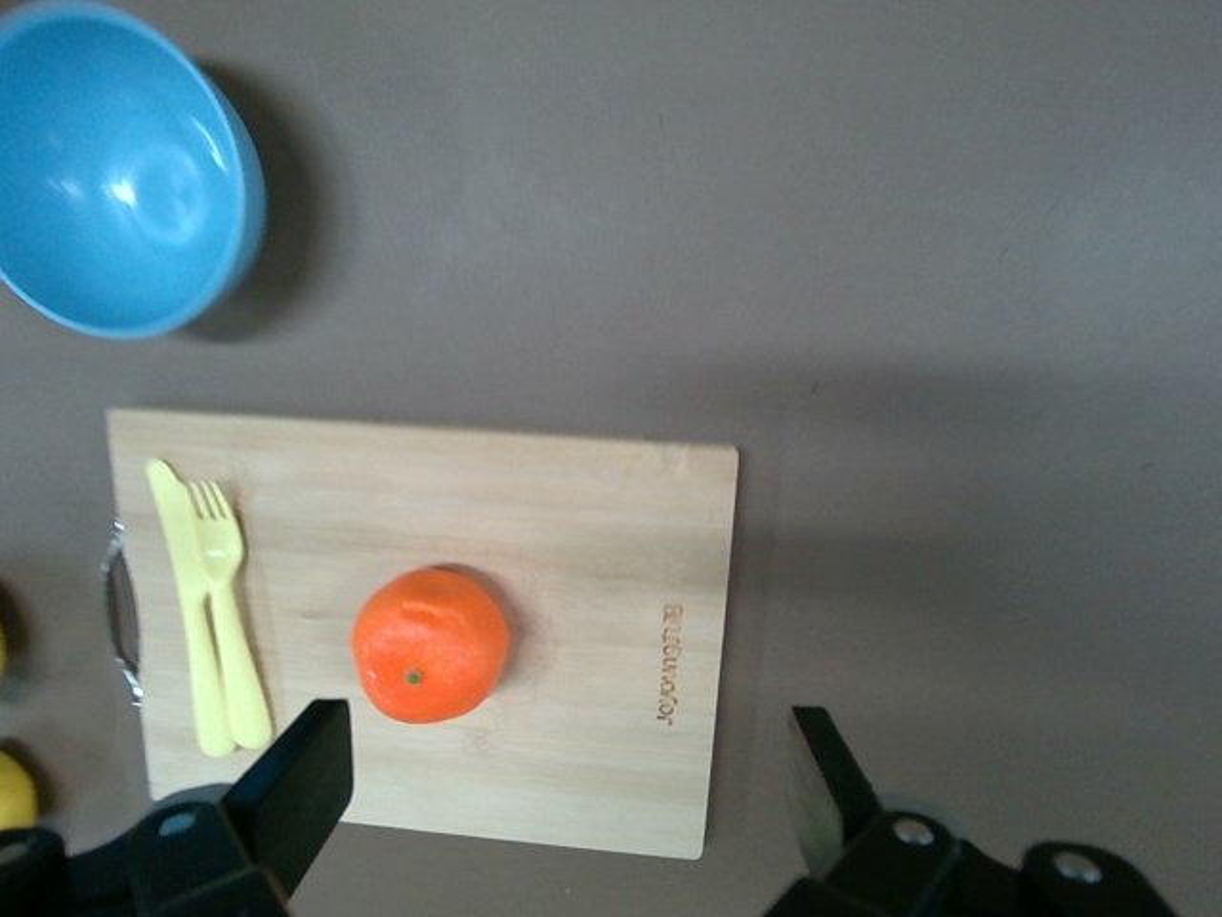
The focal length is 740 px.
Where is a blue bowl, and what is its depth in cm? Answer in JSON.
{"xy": [119, 170], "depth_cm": 35.3}
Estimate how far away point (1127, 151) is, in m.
0.333
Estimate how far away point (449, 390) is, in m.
0.382
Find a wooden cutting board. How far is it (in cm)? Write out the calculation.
Position in the image: (573, 554)
Opposite edges: (139, 617), (720, 653)
Size in pixels = sqrt((720 - 139)**2 + (653 - 617)**2) = 582 px
True size ~ 32.5 cm
Depth = focal length * true size / size in pixels = 740 * 32.5 / 582 = 41.3 cm
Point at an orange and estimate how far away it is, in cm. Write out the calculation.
Position in the image: (434, 646)
Opposite edges: (360, 674), (505, 616)
Size in pixels = sqrt((505 - 360)**2 + (674 - 616)**2) = 156 px
True size ~ 7.3 cm
Depth = focal length * true size / size in pixels = 740 * 7.3 / 156 = 34.6 cm
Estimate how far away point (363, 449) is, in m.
0.379
